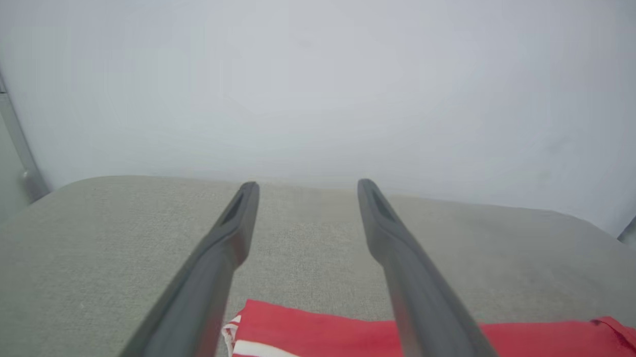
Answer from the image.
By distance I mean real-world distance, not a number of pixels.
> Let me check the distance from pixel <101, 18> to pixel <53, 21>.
Roughly 11 cm.
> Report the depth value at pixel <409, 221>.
Roughly 43 cm.
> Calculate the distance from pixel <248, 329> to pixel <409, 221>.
Roughly 31 cm.
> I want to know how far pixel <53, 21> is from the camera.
Roughly 47 cm.
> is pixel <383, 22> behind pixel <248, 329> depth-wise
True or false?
True.
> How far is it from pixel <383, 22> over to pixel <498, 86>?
Roughly 33 cm.
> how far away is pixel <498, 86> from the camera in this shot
Roughly 59 cm.
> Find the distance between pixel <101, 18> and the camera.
Roughly 47 cm.
